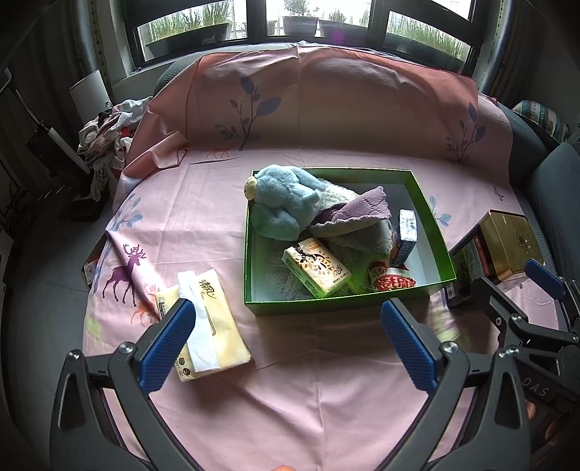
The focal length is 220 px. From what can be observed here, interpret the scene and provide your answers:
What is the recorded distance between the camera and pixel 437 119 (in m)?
0.420

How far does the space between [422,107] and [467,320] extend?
485 mm

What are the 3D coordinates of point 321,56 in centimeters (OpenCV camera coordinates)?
(7.0, -41.2, 38.1)

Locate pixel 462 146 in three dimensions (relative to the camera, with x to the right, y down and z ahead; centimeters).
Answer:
(48.0, -25.2, 44.5)

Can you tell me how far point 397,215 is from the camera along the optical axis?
365 mm

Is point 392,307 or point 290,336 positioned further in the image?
point 290,336

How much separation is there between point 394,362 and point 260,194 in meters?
0.286

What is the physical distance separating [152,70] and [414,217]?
1.166 meters

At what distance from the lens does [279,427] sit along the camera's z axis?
0.195 m

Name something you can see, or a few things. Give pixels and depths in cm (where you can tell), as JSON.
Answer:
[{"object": "small tissue pack", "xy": [315, 266], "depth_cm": 25.4}, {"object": "blue plush toy", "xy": [286, 203], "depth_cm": 27.3}, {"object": "blue-white carton", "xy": [406, 232], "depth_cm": 26.4}, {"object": "green box", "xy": [254, 254]}, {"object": "yellow tissue pack", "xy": [207, 319], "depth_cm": 22.3}, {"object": "gold tin", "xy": [508, 243]}]

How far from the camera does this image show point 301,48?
1.241ft

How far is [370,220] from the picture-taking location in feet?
0.815

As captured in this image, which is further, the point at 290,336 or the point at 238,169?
the point at 238,169

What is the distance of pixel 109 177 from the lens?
0.448 meters

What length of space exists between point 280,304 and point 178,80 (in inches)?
20.56

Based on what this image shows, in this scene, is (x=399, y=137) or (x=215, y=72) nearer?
(x=215, y=72)

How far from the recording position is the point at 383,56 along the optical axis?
0.392 metres

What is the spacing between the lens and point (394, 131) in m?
0.456
